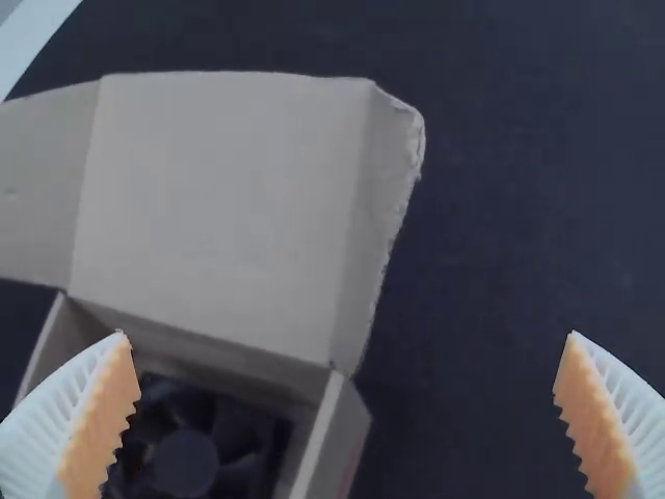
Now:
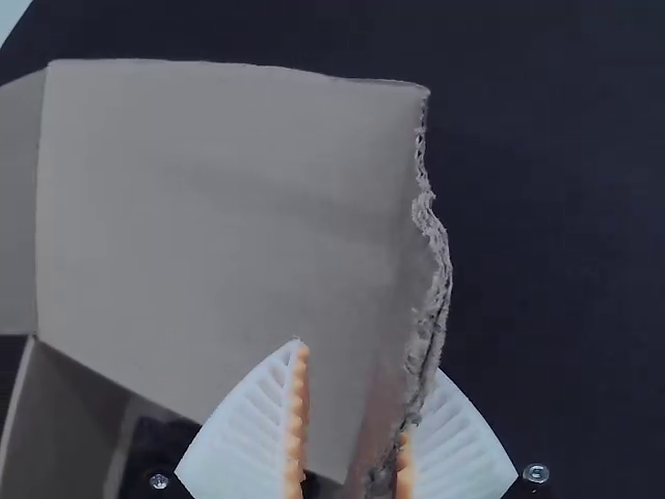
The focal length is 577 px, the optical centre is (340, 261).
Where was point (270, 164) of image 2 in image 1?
[269, 138]
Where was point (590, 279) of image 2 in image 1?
[508, 256]
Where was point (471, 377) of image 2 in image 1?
[415, 334]
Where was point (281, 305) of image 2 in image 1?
[274, 232]
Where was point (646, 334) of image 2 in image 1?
[559, 294]
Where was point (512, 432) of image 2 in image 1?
[453, 374]
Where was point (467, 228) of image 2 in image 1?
[406, 226]
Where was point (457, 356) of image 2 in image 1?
[403, 318]
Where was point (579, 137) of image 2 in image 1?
[495, 156]
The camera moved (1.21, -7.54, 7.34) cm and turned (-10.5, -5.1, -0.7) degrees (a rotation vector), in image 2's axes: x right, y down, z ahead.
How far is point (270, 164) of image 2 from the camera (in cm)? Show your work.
Same point in image 1: (269, 138)
Lens distortion: small
With the camera's turn undone = (269, 138) rotated by (10.5, 5.1, 0.7) degrees = (320, 22)
Shift in y = 22 - 164 = -142 px
Pixels from centre = 22 - 261 = -239 px
Depth = (focal length · move down - pixels from centre · move ahead) / shift = (577 · (-7.54) - (-239) · 7.34) / (-142) = (-4350.58 - (-1754.26)) / (-142) = -2596.32 / (-142) = 18.3 cm
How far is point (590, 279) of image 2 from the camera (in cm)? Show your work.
Same point in image 1: (508, 256)
Lens distortion: too large to triangulate
Depth ≈ 27.0 cm
